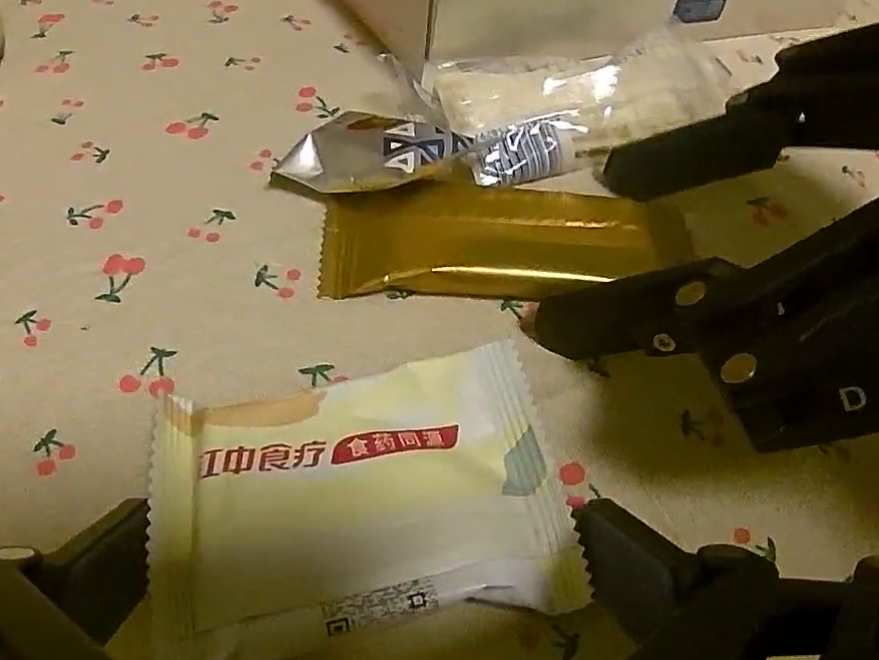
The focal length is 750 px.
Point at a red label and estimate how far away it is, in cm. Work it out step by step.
Position in the image: (383, 440)
Edges: (332, 451), (458, 433)
Size in the image = sqrt((458 - 332)^2 + (451 - 433)^2) = 127 px
Actual size: about 2.8 cm
Depth = focal length * actual size / size in the image = 750 * 2.8 / 127 = 16.5 cm
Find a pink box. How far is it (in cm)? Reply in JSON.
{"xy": [572, 6], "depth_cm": 23.4}
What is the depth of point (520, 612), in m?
0.143
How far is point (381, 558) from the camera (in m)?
0.144
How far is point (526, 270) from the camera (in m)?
0.189
